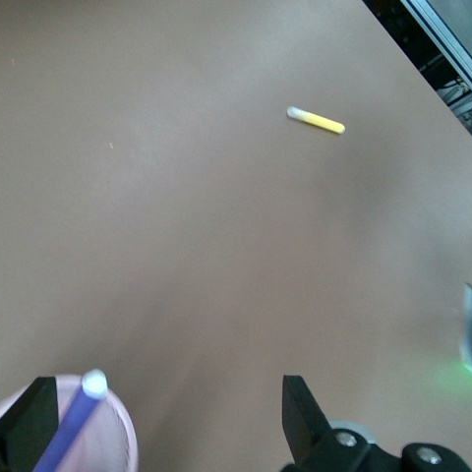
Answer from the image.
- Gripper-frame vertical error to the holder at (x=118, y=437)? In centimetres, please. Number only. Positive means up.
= -8.4
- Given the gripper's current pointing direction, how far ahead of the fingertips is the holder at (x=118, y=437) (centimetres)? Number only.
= 9.4
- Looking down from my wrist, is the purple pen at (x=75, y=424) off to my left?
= Yes
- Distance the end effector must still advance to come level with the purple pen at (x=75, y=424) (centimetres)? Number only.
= 3.2
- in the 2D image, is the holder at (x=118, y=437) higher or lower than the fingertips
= Lower
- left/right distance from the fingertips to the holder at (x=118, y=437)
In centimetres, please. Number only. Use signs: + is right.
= -4.3
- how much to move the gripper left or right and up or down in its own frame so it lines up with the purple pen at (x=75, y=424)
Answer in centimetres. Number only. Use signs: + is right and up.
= (-5.3, -3.7)
